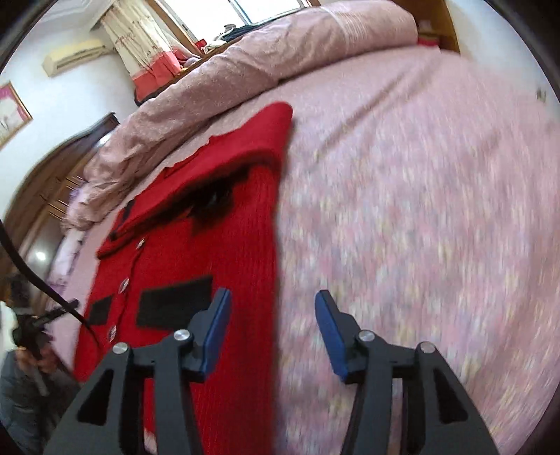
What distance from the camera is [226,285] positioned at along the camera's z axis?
14.7 cm

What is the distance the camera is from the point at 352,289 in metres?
0.113

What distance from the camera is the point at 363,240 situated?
0.412 feet

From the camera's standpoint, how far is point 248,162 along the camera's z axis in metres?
0.199

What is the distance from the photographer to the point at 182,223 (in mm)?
238

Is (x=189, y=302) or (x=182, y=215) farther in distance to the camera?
(x=182, y=215)

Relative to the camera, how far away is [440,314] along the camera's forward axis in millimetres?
78

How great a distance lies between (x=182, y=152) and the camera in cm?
48.1

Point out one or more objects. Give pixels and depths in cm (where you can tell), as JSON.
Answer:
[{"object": "curtained window", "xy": [147, 39]}, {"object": "bed", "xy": [419, 210], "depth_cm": 11.3}, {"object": "wooden headboard", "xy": [45, 189]}]

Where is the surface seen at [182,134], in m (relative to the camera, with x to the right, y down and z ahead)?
(-0.240, -0.287, 0.505)

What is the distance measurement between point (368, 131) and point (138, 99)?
9.002 ft

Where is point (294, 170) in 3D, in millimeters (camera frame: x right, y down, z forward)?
(23, -66, 199)

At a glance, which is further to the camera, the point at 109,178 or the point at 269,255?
the point at 109,178

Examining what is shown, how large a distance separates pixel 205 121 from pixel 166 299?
20.18 inches

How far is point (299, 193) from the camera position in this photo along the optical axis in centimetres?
17.8

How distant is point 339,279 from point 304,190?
0.086 m

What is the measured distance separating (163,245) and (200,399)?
0.185 metres

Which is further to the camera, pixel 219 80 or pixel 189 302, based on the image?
pixel 219 80
